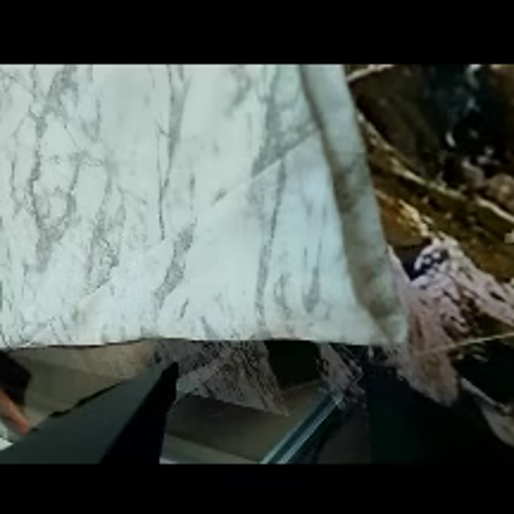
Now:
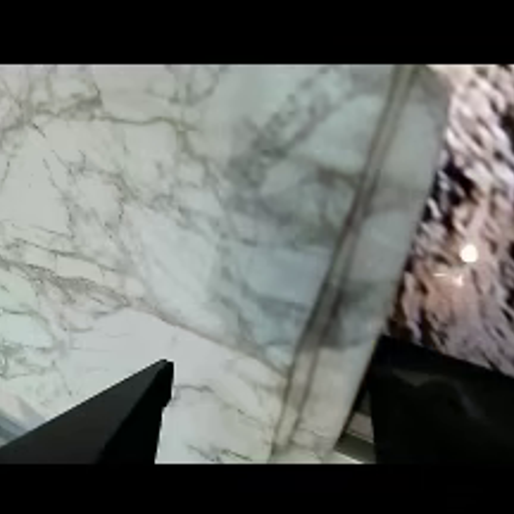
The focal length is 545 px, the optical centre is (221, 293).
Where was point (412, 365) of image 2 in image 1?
moved
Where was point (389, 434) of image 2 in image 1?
on the gripper
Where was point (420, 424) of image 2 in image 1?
on the gripper
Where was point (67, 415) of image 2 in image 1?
on the gripper
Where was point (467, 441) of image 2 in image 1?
on the gripper
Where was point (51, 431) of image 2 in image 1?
on the gripper
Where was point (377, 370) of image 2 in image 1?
on the gripper
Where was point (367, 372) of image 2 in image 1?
on the gripper
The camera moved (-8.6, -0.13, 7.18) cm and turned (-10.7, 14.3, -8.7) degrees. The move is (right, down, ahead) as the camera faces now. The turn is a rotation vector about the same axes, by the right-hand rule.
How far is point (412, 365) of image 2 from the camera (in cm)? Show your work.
Same point in image 1: it moved, so can't triangulate
Depth ~ 16.1 cm
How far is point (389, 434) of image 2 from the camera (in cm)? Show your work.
Same point in image 1: it moves with the camera, so can't triangulate
Depth ~ 14.3 cm
